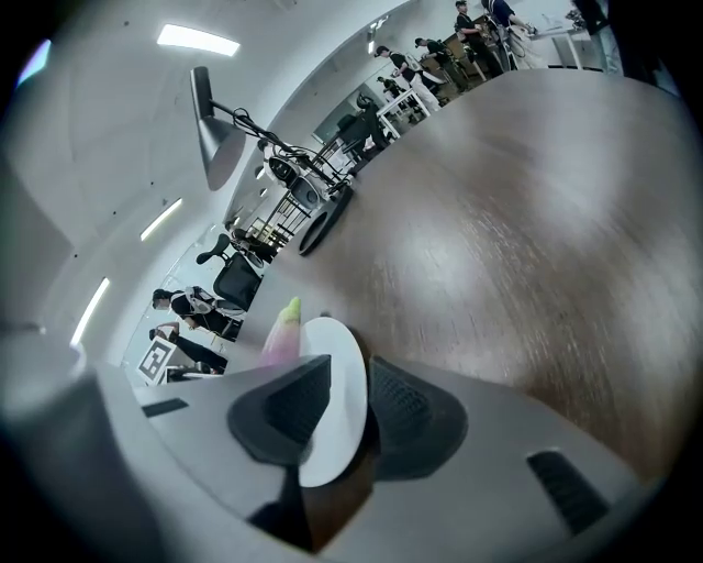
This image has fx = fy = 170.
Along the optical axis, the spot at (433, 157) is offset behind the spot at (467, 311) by one hundred seventeen millimetres.
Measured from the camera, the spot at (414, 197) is one hundred eighty-seven millimetres away.
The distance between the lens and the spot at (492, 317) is seventy-four millimetres.
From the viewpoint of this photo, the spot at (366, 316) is one hundred forty-seven millimetres away.
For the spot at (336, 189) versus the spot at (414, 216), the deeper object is the spot at (336, 189).
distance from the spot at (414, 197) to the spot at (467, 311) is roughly one hundred fifty-seven millimetres
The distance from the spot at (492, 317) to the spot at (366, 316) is ninety-eight millimetres.
